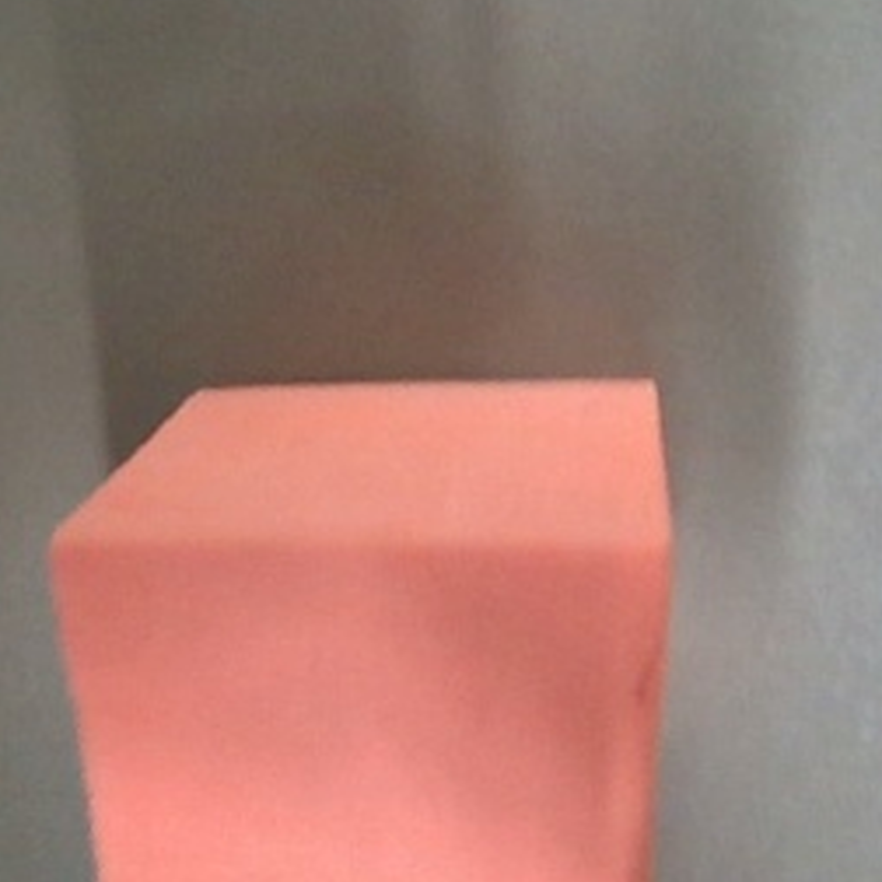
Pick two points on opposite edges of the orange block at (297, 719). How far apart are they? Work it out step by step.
True size ~ 5.6 cm
Endpoints: (78, 719), (656, 719)
Size in the image = 656 - 78 = 578 px
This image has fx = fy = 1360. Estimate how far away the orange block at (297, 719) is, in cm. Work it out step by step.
Distance from the camera = focal length * true size / size in the image = 1360 * 5.6 / 578 = 13.2 cm
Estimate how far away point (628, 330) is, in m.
0.17
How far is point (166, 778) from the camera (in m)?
0.14
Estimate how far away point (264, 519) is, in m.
0.13
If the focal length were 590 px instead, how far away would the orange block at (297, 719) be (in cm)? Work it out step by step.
Distance from the camera = focal length * true size / size in the image = 590 * 5.6 / 578 = 5.7 cm
